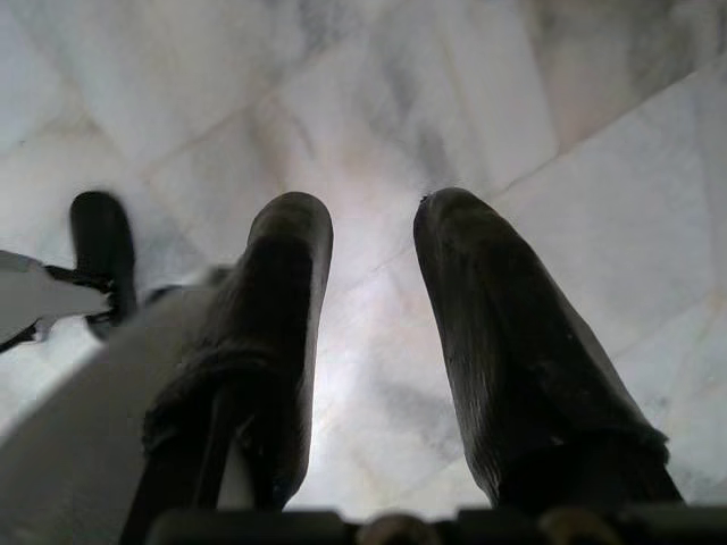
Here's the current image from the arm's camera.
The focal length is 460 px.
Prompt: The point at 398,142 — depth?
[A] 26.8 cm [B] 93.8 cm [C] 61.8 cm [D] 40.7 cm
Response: C

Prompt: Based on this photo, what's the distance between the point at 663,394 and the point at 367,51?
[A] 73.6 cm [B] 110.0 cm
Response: A

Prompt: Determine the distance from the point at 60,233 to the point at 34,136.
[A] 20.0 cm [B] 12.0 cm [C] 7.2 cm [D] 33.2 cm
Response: B

